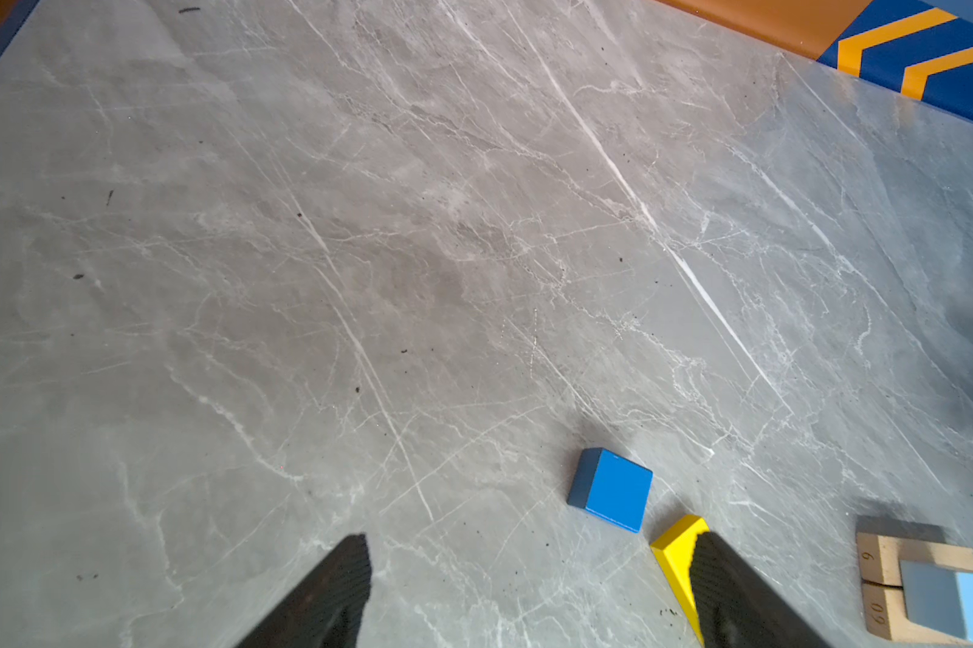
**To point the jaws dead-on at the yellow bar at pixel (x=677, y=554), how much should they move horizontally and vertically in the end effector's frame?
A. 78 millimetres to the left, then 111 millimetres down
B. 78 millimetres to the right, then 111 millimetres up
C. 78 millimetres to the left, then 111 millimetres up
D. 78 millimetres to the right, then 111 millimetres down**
D

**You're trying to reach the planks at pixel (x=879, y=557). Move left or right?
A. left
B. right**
B

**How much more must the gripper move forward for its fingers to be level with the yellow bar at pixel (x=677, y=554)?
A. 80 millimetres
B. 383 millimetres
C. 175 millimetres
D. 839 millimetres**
A

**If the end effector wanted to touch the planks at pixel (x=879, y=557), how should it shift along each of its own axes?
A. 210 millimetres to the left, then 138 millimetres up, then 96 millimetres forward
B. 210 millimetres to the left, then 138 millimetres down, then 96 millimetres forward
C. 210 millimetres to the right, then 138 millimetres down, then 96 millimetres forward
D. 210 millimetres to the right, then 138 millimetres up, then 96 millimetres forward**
C

